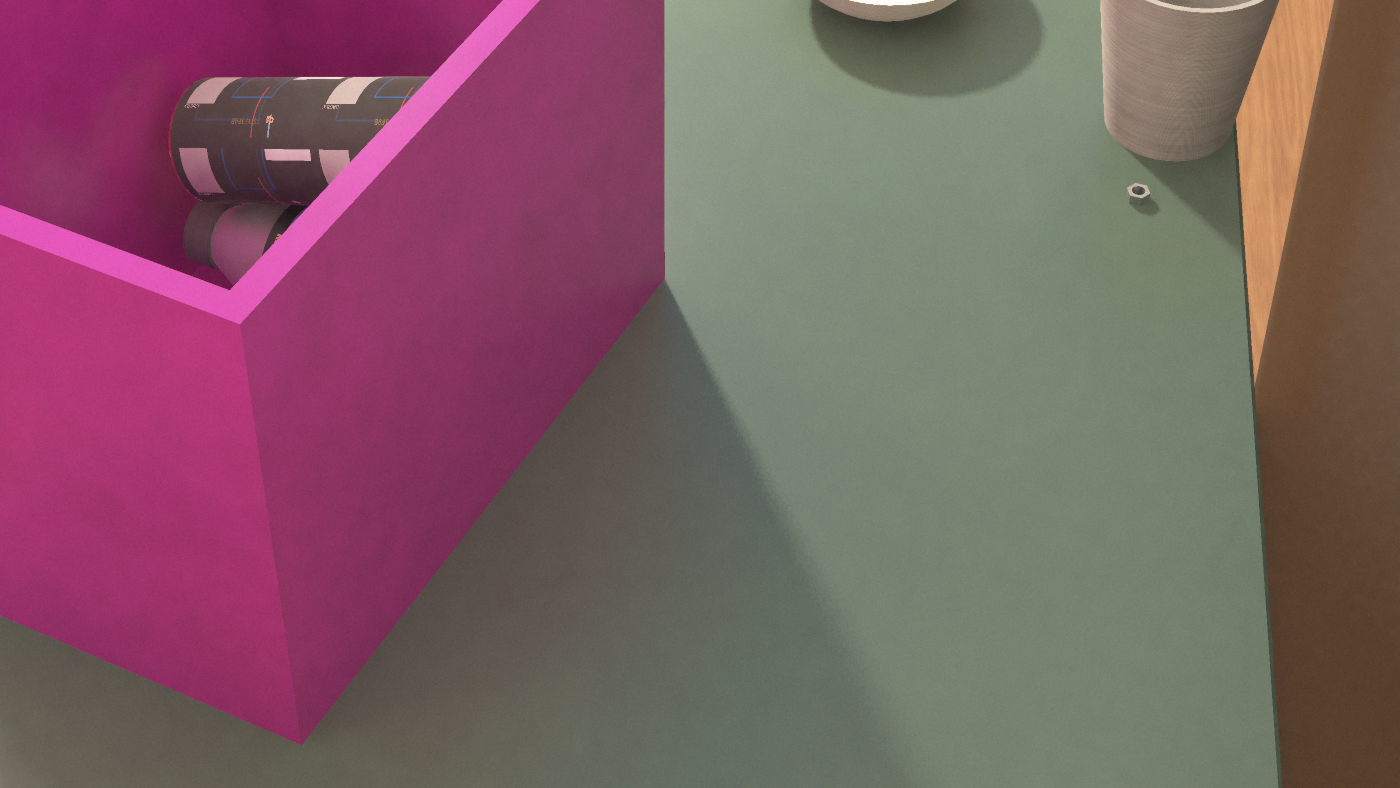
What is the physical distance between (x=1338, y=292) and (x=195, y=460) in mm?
1020

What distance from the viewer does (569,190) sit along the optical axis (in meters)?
1.126

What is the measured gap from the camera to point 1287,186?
2362 mm

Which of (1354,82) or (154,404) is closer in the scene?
(154,404)

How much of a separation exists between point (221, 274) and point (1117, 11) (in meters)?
0.423

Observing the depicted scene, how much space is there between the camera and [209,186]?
1.166 meters

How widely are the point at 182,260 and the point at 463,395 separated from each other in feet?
0.683

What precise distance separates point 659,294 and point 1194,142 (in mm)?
268

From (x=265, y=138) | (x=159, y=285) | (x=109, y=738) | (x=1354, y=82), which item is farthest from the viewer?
(x=1354, y=82)

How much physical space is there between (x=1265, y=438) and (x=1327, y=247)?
262mm

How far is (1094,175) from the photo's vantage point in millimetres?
1313

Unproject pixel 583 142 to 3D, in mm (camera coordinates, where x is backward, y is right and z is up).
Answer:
(-1123, -47, 101)

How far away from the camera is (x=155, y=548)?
1.026 m

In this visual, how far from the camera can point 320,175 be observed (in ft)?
3.706

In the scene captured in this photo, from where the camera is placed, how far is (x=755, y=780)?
1.057 meters

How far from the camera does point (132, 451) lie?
39.06 inches

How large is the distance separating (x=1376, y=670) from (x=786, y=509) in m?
0.559

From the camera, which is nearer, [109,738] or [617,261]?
[109,738]

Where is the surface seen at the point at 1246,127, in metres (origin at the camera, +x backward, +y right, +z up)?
(-2.418, 0.473, 0.231)

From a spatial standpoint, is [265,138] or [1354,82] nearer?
[265,138]

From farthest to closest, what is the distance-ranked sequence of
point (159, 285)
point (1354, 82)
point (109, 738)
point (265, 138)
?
1. point (1354, 82)
2. point (265, 138)
3. point (109, 738)
4. point (159, 285)

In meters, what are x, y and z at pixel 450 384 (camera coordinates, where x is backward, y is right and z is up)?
(-1.083, -0.097, 0.004)

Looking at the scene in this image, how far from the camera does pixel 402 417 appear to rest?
105.3cm
